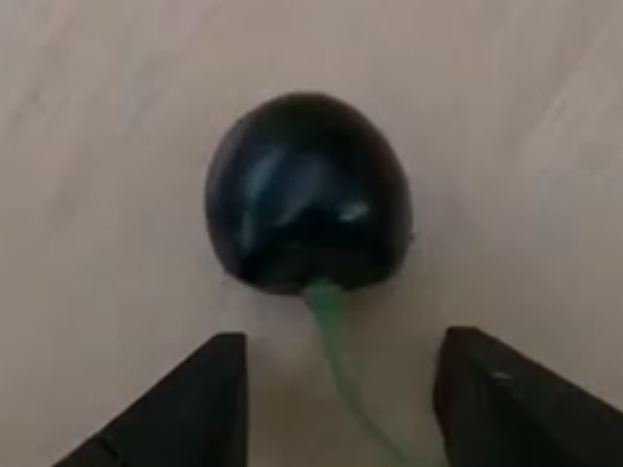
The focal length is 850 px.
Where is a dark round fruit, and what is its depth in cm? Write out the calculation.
Position in the image: (306, 189)
Endpoints: (204, 201), (407, 183)
Span in the image = √((407 - 204)² + (201 - 183)²) = 204 px
Real span ≈ 2.4 cm
Depth = focal length · real span / span in the image = 850 · 2.4 / 204 = 10.0 cm
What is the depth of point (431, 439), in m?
0.108
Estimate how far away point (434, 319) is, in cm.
11.0
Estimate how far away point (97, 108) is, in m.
0.118
